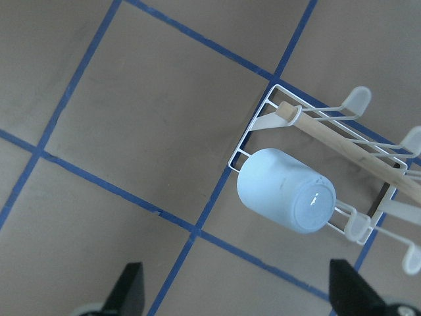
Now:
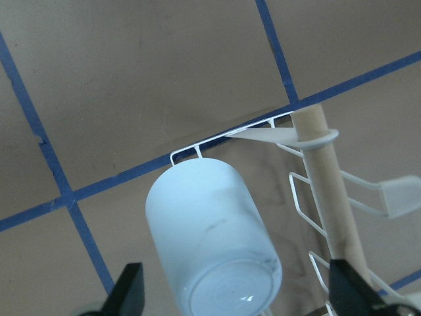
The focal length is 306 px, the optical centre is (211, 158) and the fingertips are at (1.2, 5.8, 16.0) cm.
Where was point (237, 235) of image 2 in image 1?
[295, 180]
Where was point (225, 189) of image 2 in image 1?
[274, 163]
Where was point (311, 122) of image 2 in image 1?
[286, 112]
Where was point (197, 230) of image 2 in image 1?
[276, 191]
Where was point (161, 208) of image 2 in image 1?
[252, 196]
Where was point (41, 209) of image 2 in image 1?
[187, 247]
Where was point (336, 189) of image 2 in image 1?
[320, 131]
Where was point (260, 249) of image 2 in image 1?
[310, 178]
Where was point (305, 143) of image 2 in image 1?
[291, 121]
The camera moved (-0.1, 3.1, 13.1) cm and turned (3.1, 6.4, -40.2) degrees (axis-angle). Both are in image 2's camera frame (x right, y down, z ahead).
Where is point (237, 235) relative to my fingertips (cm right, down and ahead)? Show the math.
Same point in image 1: (295, 180)
Lens distortion: small, but the shift is too small to rely on once the turn is undone
Depth by eye ≈ 15.9 cm
Right of the camera = (x − centre x) × depth ÷ focal length = (237 − 211) × 15.9 ÷ 306 = 1.4 cm
Down from the camera = (y − centre y) × depth ÷ focal length = (235 − 158) × 15.9 ÷ 306 = 4.0 cm
Offset = (right, down, depth) − fingertips = (1.4, 4.0, 15.9) − (1.2, 5.8, 16.0) = (0.2, -1.8, -0.1) cm
Between the fingers? maybe
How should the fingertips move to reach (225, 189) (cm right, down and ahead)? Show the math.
Same point in image 1: (274, 163)
Lens distortion: small
With the camera's turn undone = (274, 163) rotated by (-3.1, -6.4, 40.2) degrees = (219, 206)
Parallax in y = 206 − 189 = 17 px
Pixels from centre = 206 − 158 = 48 px
Depth = (focal length × move down − pixels from centre × move ahead) ÷ parallax = (306 × 3.1 − 48 × 13.1) ÷ 17 = (948.6 − 628.8) ÷ 17 = 319.8 ÷ 17 = 18.8 cm
Right of the camera = (x − centre x) × depth ÷ focal length = (225 − 211) × 18.8 ÷ 306 = 0.9 cm
Down from the camera = (y − centre y) × depth ÷ focal length = (189 − 158) × 18.8 ÷ 306 = 1.9 cm
Offset = (right, down, depth) − fingertips = (0.9, 1.9, 18.8) − (1.2, 5.8, 16.0) = (-0.3, -3.9, 2.8) cm
Between the fingers? no
